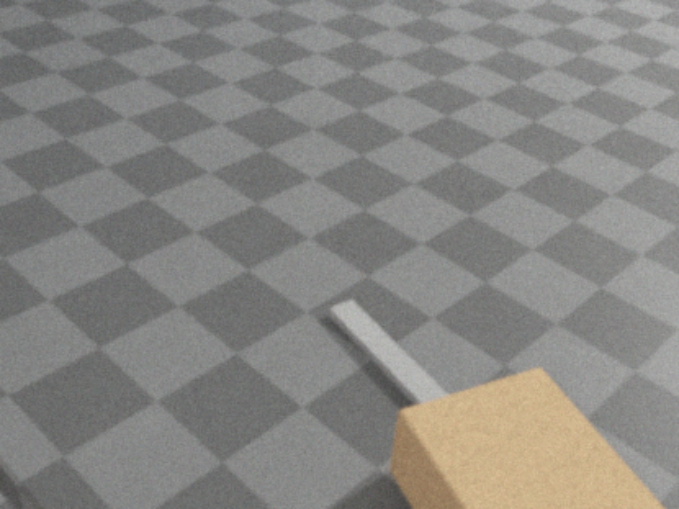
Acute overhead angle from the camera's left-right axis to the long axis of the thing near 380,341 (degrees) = 56°
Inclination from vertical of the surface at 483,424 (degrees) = 90°
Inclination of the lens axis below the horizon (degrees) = 37°
